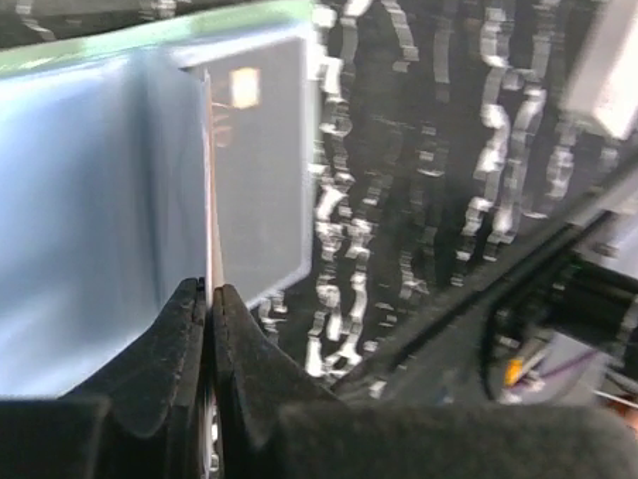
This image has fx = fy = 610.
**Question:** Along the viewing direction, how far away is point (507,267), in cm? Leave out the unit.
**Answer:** 45.9

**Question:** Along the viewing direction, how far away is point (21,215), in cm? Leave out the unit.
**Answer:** 15.0

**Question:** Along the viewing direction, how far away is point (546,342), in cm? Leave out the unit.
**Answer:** 55.6

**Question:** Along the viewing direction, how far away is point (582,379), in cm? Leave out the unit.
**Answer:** 73.7

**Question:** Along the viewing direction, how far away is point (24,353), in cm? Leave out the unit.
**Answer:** 16.6

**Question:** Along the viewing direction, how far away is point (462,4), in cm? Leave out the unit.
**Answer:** 29.0

